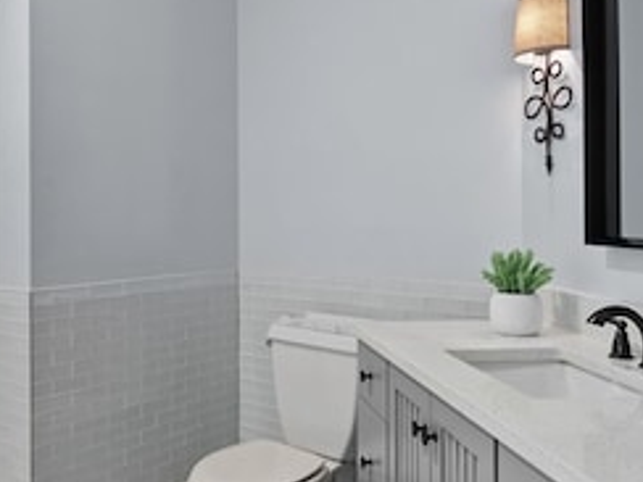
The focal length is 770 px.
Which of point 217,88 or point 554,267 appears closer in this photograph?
point 554,267

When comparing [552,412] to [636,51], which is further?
[636,51]

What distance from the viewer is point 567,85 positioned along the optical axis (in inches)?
84.8

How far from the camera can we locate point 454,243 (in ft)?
8.25

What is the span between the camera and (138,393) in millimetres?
2578

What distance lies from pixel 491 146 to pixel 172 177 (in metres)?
1.08

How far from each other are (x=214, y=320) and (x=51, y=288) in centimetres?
76

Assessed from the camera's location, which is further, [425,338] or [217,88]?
[217,88]

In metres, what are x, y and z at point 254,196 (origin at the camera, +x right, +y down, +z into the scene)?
(-0.27, -0.18, 2.97)

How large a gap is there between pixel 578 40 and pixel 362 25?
804 millimetres

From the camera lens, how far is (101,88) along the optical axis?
2414 mm

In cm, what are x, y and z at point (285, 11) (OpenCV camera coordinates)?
(-14, -86, 285)

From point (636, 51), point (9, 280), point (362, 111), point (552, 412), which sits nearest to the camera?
point (552, 412)

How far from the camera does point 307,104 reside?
281cm

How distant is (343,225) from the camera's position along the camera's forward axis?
2746 mm

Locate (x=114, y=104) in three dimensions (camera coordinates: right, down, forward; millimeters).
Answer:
(-689, -454, 2464)

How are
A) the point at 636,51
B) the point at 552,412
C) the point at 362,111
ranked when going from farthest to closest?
the point at 362,111 → the point at 636,51 → the point at 552,412

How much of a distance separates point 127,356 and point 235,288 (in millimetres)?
590

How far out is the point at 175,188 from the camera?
2.71m

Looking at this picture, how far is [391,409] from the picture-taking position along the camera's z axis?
1.84 m

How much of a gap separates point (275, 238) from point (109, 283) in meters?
0.70

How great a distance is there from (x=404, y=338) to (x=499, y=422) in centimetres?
71

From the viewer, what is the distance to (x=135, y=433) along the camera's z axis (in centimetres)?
257
